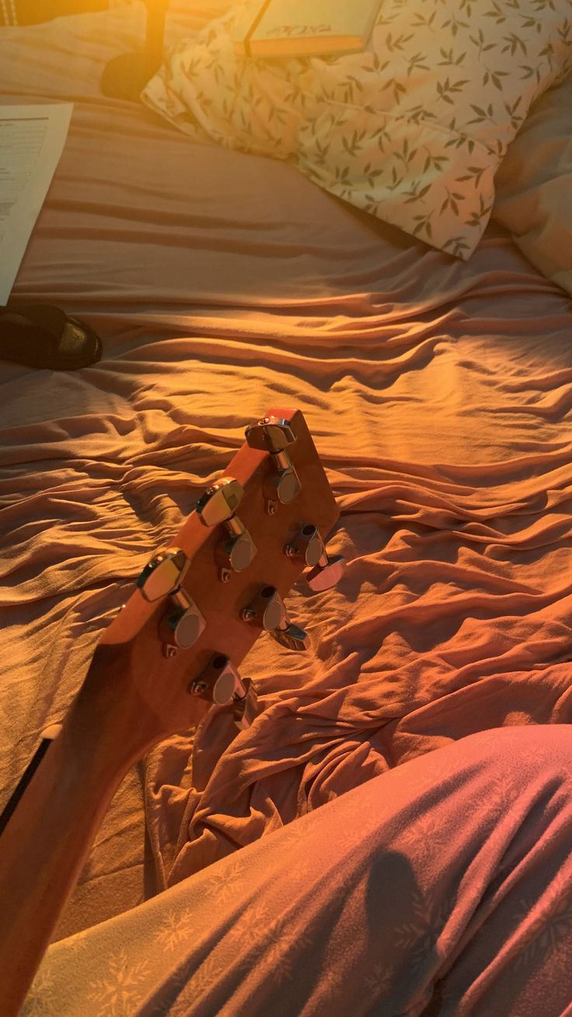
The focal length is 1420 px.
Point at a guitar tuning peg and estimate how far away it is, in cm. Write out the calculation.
Pixel: (235, 530)
Edges: (217, 481), (237, 571)
Apparent size = √((237 − 217)² + (571 − 481)²) = 92 px
True size ≈ 4.1 cm
Depth = focal length × true size ÷ apparent size = 1420 × 4.1 ÷ 92 = 63.3 cm
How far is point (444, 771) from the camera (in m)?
0.705
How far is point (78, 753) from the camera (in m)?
0.611
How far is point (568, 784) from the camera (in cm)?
68.4
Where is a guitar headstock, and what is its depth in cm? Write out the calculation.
Pixel: (218, 588)
Edges: (130, 737), (313, 445)
Apparent size = √((313 − 130)² + (737 − 445)²) = 345 px
True size ≈ 15.7 cm
Depth = focal length × true size ÷ apparent size = 1420 × 15.7 ÷ 345 = 64.6 cm
